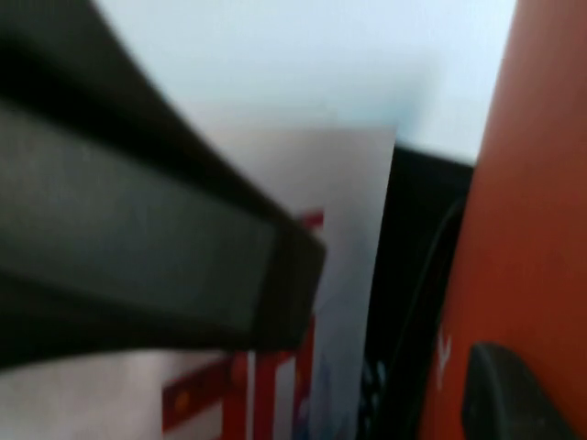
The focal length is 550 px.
<question>how far the point at (543, 405) from the point at (581, 404)
Answer in metres.</question>
<answer>0.006 meters</answer>
<question>Work out how far the point at (570, 390) is from the point at (525, 400). Answer in metres.</question>
<answer>0.008 meters</answer>
<question>camera to the point at (525, 400) distance pls
A) 0.334 meters B) 0.087 meters C) 0.171 meters D) 0.653 meters</question>
<answer>B</answer>
